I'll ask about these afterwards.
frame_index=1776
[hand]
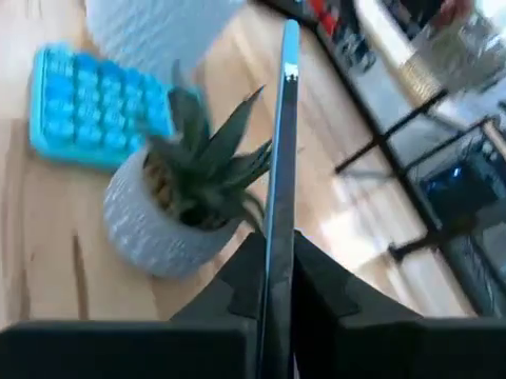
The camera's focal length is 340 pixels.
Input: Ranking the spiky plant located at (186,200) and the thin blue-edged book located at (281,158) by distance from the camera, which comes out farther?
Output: The spiky plant.
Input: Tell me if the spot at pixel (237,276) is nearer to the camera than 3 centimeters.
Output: No.
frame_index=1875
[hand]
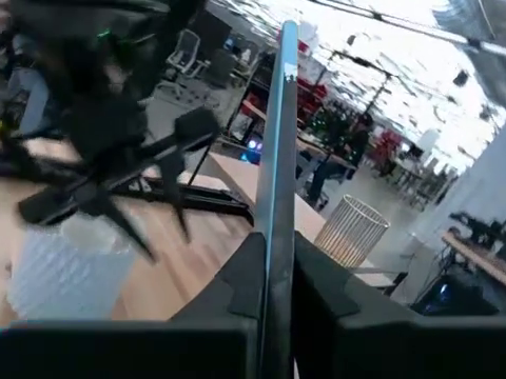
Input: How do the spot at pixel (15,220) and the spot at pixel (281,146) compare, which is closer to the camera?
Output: The spot at pixel (281,146).
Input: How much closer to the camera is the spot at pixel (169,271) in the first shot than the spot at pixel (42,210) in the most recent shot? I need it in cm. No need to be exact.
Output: 6 centimeters.
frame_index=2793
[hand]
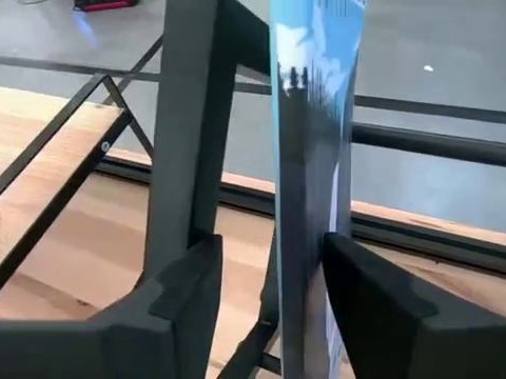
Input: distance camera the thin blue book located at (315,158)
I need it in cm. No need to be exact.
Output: 9 centimeters.
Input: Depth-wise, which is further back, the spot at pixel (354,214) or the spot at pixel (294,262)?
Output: The spot at pixel (354,214).
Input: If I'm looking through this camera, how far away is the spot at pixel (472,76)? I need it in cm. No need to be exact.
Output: 149 centimeters.
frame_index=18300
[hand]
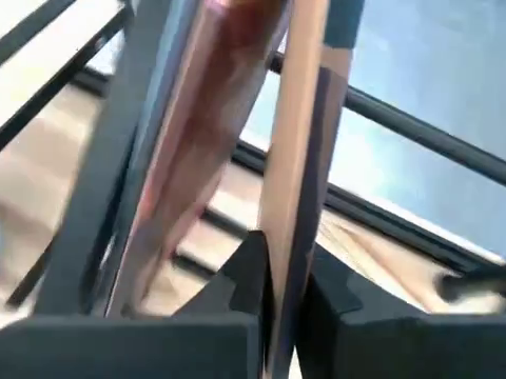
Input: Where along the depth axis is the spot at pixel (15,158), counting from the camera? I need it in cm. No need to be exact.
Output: 32 centimeters.
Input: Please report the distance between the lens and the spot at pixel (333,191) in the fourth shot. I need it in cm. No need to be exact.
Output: 36 centimeters.
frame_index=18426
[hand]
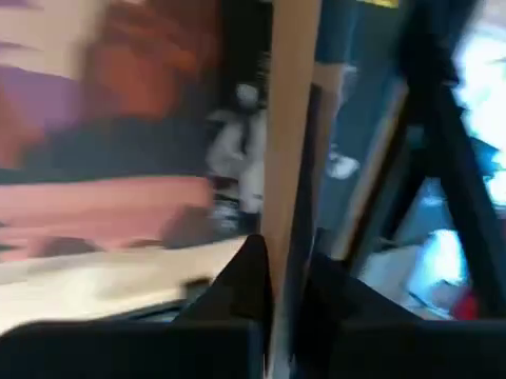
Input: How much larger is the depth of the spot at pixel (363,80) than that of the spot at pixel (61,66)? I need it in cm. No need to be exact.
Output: 9 centimeters.
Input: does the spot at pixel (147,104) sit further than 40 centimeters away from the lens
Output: No.
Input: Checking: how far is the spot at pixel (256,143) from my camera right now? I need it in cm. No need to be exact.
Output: 22 centimeters.
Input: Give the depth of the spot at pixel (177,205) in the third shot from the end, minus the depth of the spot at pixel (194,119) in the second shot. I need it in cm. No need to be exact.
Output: -19 centimeters.
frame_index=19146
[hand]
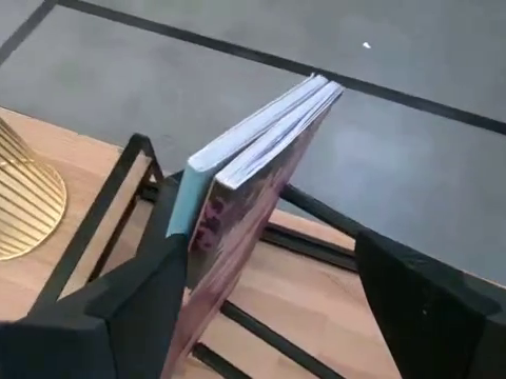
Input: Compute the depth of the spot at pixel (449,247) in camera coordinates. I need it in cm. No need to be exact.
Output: 121 centimeters.
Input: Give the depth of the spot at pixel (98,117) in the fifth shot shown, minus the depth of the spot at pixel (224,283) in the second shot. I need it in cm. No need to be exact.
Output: 10 centimeters.
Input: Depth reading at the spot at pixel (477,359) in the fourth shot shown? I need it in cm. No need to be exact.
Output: 4 centimeters.
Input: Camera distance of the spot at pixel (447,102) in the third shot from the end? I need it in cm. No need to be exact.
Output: 168 centimeters.
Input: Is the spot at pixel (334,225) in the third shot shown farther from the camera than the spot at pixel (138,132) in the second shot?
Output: No.
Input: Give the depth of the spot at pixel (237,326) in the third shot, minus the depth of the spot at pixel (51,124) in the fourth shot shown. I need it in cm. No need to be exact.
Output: -5 centimeters.
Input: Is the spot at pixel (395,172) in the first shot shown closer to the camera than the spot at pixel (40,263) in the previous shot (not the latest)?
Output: No.
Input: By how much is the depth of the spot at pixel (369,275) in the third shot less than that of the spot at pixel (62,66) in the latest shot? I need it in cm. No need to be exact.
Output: 133 centimeters.
